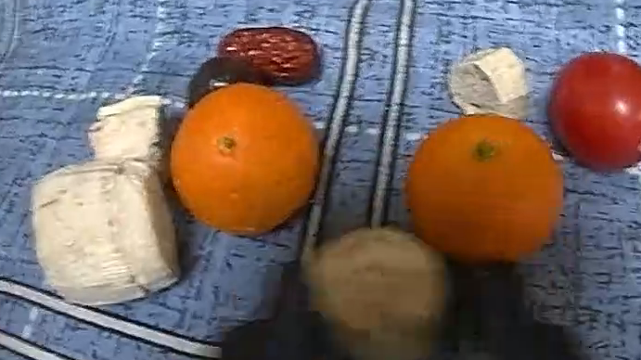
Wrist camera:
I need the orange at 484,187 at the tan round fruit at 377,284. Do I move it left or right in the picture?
Left
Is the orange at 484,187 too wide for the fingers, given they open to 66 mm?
No
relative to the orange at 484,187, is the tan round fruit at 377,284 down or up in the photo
Down
